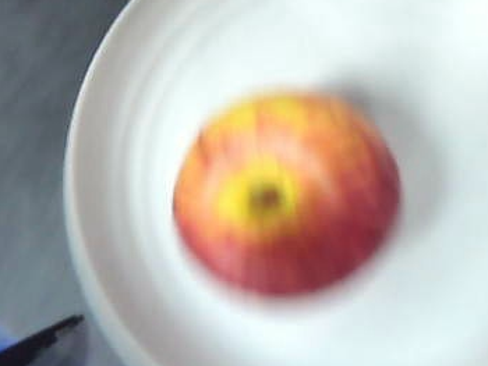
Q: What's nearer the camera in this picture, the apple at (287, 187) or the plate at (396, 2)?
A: apple
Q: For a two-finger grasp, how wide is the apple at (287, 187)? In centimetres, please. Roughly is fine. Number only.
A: 6
